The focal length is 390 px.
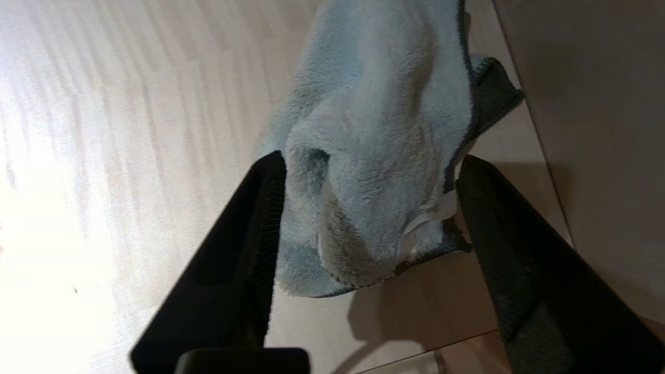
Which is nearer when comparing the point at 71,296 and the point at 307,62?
the point at 307,62

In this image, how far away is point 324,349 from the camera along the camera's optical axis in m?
0.225

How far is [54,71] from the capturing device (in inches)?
9.36

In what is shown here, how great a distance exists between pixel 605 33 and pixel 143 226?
9.87 inches

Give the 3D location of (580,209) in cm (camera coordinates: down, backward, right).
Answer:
(1.2, -20.6, 13.6)

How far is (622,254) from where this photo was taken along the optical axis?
185 mm

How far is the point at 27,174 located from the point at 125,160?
5.9 cm

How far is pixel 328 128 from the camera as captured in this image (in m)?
0.151

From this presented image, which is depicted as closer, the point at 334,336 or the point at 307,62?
the point at 307,62

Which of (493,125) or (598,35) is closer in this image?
(598,35)

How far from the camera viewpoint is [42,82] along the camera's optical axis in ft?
0.779

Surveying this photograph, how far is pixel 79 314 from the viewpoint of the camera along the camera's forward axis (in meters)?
0.229

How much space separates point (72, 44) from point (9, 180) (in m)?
0.090

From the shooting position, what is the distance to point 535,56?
198mm

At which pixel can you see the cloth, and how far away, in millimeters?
(378, 139), 149 millimeters

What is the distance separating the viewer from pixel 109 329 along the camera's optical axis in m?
0.228

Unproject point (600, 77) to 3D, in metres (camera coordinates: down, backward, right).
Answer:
(-0.046, -0.159, 0.114)

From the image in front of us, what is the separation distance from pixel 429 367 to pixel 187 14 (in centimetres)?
26.0
